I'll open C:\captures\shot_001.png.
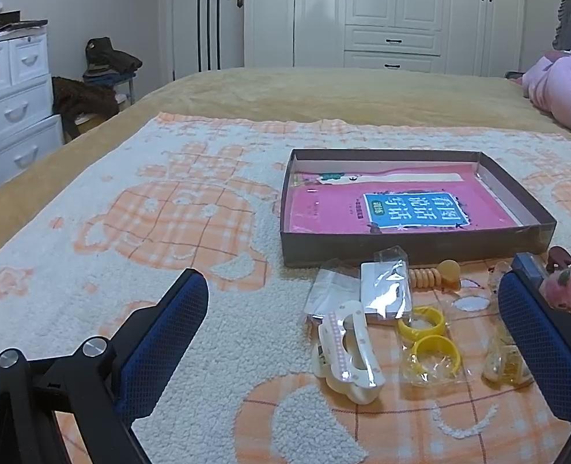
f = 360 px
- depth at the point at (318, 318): 25.4 cm
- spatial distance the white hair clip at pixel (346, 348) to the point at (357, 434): 6.1 cm
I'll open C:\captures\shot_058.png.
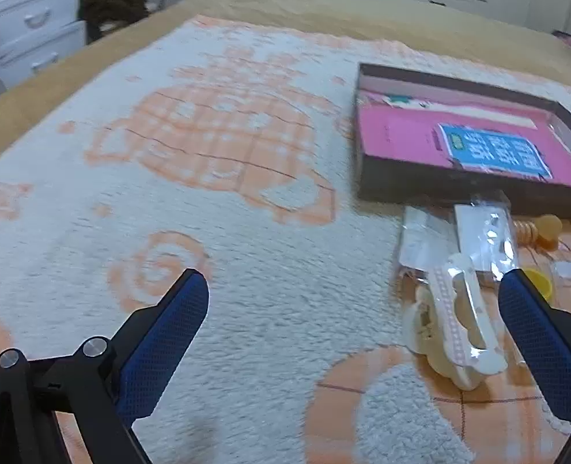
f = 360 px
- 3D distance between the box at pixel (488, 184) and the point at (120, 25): 166.8 cm
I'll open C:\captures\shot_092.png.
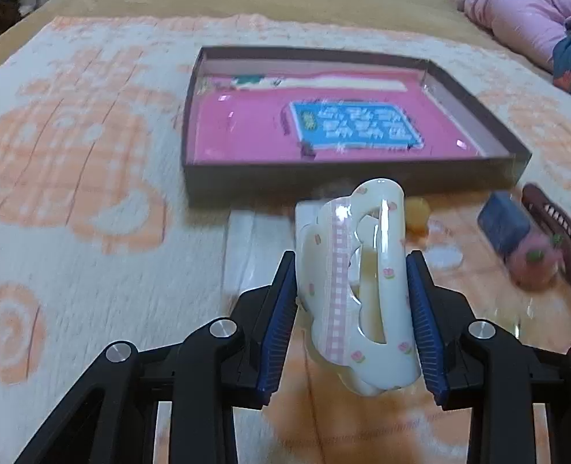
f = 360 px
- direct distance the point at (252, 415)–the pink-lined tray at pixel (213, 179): 14.2 cm
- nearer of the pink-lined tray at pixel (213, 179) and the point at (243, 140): The pink-lined tray at pixel (213, 179)
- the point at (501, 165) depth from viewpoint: 26.2 cm
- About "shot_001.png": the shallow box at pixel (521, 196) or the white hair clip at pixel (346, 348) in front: The white hair clip
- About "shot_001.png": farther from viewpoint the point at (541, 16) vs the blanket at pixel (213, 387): The point at (541, 16)
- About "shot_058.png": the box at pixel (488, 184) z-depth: 23.7 cm
